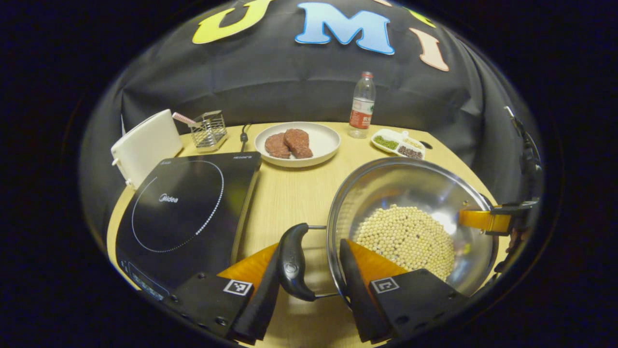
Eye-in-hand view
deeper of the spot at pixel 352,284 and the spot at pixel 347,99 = the spot at pixel 347,99
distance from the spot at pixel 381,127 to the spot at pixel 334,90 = 24.6 centimeters
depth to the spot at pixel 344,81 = 42.7 centimeters
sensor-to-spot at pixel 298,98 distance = 48.0 centimeters
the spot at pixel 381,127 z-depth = 53.4 centimeters
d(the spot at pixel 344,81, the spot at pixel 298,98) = 17.8 centimeters
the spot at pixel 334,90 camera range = 45.5 centimeters
